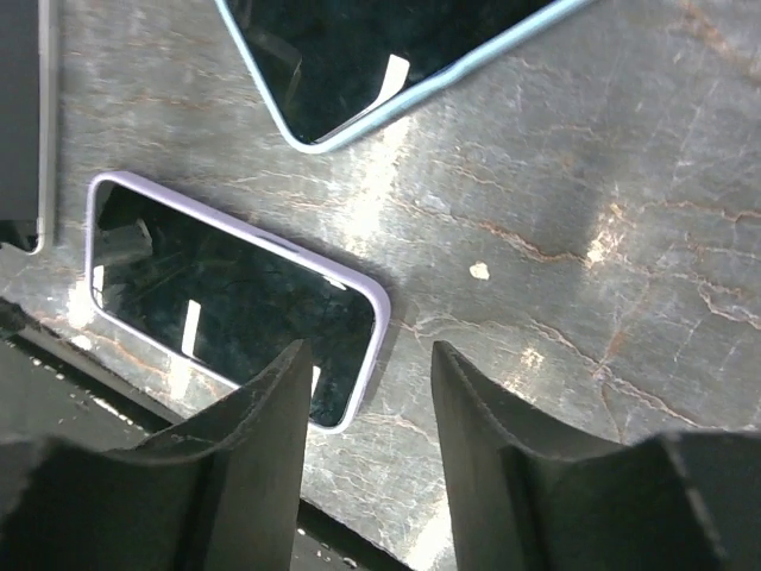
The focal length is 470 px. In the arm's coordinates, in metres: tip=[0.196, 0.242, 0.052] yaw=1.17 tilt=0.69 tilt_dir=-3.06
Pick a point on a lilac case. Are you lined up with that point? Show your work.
Lilac case: pixel (310, 261)
Going straight down, the gripper lands at: (410, 312)
Offset right in the image ≈ -0.039 m
Offset up in the image ≈ 0.020 m
Image right, in the arm's axes = (cos(yaw), sin(yaw)) = (cos(1.17), sin(1.17)) = (0.390, 0.921)
Image up, in the arm's axes = (-sin(yaw), cos(yaw)) = (-0.921, 0.390)
Move = offset right * image right + offset up * image up = -0.039 * (0.390, 0.921) + 0.020 * (-0.921, 0.390) = (-0.034, -0.028) m
Target = tip + move = (0.196, 0.242) + (-0.034, -0.028) = (0.162, 0.214) m
Distance to move = sqrt((-0.034)^2 + (-0.028)^2) = 0.044 m
Lined up (within 0.02 m)? 0.044 >= 0.02, so no
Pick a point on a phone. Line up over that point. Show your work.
Phone: pixel (207, 286)
Going straight down, the gripper lands at: (410, 312)
Offset right in the image ≈ -0.091 m
Offset up in the image ≈ 0.006 m
Image right, in the arm's axes = (cos(yaw), sin(yaw)) = (cos(1.17), sin(1.17)) = (0.390, 0.921)
Image up, in the arm's axes = (-sin(yaw), cos(yaw)) = (-0.921, 0.390)
Move = offset right * image right + offset up * image up = -0.091 * (0.390, 0.921) + 0.006 * (-0.921, 0.390) = (-0.041, -0.081) m
Target = tip + move = (0.196, 0.242) + (-0.041, -0.081) = (0.155, 0.161) m
Distance to move = sqrt((-0.041)^2 + (-0.081)^2) = 0.091 m
Lined up before the move (within 0.02 m)? 0.091 >= 0.02, so no
